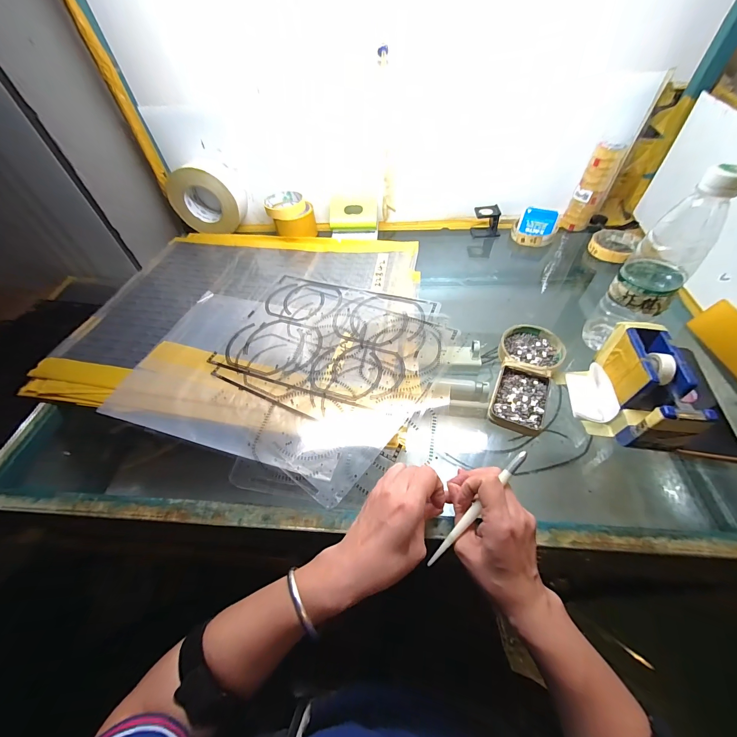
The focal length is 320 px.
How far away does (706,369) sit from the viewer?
0.490 meters

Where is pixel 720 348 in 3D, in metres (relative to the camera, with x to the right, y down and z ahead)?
(0.492, -0.028, 0.441)

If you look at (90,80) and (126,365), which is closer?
(126,365)

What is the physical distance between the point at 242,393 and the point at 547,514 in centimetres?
51.1

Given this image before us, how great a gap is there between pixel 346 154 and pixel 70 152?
635 millimetres

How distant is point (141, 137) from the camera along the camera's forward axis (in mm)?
602

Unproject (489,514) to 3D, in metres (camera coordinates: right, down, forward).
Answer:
(0.105, 0.127, 0.274)

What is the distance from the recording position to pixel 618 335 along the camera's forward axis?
38.5cm

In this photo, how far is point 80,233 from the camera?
96.9 cm

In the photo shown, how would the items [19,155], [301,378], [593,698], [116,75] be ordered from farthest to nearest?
[19,155] → [116,75] → [301,378] → [593,698]

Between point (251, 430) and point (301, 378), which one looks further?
point (301, 378)

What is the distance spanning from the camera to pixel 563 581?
999 mm

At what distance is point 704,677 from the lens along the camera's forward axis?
2.517ft

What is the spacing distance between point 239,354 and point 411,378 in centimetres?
26.3

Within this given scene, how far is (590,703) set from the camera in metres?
0.238

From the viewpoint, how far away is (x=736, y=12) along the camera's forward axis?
0.457 m

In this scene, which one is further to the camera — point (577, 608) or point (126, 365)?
point (577, 608)

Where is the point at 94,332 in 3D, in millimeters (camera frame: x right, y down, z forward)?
(-463, -61, 534)

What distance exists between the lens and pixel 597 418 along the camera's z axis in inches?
15.15

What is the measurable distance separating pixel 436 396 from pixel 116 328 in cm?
53.4

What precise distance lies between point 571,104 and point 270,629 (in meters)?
0.911

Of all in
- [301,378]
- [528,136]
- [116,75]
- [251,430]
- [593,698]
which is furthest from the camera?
[528,136]

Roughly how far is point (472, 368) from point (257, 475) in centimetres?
47.2
